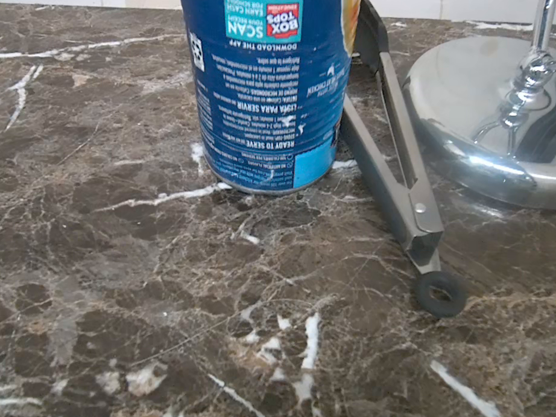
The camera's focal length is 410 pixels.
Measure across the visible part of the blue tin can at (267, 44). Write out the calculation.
True span ≈ 7.5 cm
Edge pixels: (189, 44), (353, 44)
Span in the image = 353 - 189 = 164 px
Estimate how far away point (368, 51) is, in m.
0.297
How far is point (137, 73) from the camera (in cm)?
30.0
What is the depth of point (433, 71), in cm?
27.3
